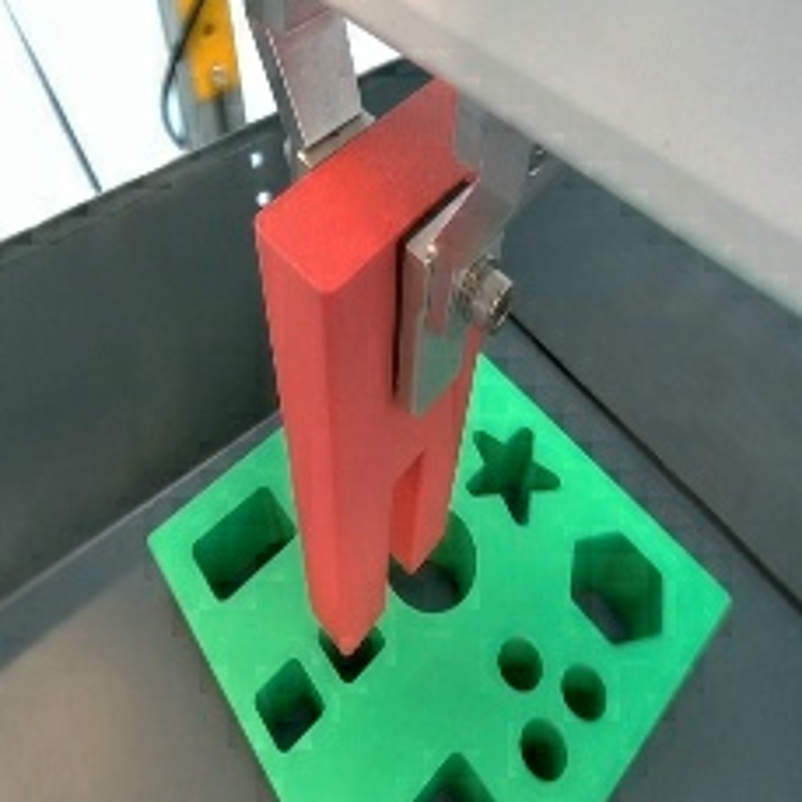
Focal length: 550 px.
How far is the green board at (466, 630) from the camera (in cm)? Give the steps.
Physical size ≈ 23.8 cm
Edge pixels: (253, 743), (659, 529)
Size in pixels = √((659 - 253)² + (743 - 529)²) = 459 px
Depth = focal length · physical size / size in pixels = 550 · 23.8 / 459 = 28.5 cm
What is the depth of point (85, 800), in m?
0.291
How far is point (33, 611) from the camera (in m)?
0.342
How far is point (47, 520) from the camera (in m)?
0.345
